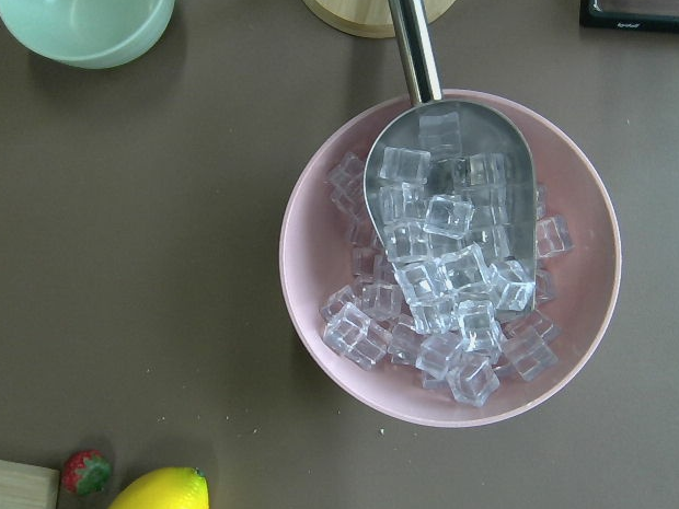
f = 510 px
**Can you tell if pixel (570, 116) is more than 0.7 meters away from the camera? Write 1 for yes and 0 for no.**
0

**Not the pixel distance, the real one: how far is pixel (620, 41) from pixel (570, 116)? Tell me briefly.**
Best guess: 0.073 meters.

**How far back from the lens is pixel (171, 322)? Tell me briefly.**
Approximately 0.405 meters.

**How far is pixel (299, 465) from where the picture was taken? Tell me briefly.**
Roughly 0.391 meters from the viewpoint.

**Depth estimate for pixel (354, 465), please. Tell me briefly.**
Around 0.388 meters.

**Could you estimate how far pixel (65, 239) is from the camera? Tell me briefly.**
About 0.416 meters from the camera.

**How far off is pixel (620, 41) from whoever took this picture? Tell me briefly.**
Maybe 0.397 meters.

**What's the camera depth reading for pixel (187, 94)? Answer in a sentence.**
It's roughly 0.418 meters from the lens.

